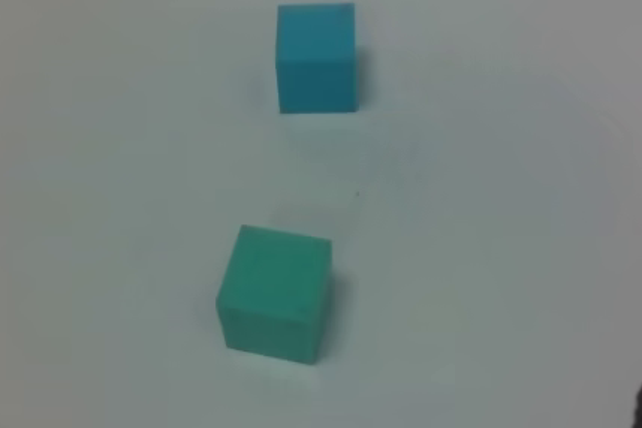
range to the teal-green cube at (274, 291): 36.5 centimeters
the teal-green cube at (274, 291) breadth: 4.3 centimeters
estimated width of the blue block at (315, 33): 3.8 centimeters
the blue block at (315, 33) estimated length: 5.4 centimeters
